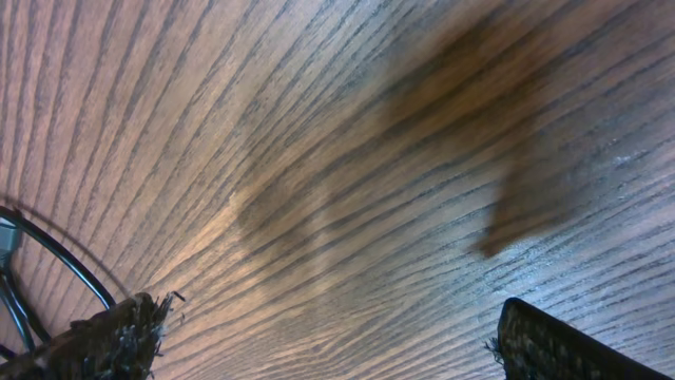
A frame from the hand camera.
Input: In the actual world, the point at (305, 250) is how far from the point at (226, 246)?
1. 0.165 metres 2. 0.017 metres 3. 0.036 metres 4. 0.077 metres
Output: 3. 0.036 metres
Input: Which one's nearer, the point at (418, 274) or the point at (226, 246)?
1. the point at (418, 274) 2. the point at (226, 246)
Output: 1. the point at (418, 274)
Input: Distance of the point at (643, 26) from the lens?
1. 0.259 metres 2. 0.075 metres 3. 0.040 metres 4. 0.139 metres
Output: 2. 0.075 metres
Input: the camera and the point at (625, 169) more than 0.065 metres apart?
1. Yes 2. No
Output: 1. Yes
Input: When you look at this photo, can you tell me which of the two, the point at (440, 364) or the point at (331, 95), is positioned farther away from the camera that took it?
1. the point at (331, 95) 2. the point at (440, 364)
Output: 2. the point at (440, 364)
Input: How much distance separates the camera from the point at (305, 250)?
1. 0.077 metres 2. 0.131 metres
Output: 2. 0.131 metres
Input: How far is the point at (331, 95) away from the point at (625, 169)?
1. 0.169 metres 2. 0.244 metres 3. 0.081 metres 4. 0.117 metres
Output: 3. 0.081 metres
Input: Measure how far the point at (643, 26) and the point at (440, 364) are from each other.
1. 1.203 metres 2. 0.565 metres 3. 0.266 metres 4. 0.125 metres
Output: 4. 0.125 metres
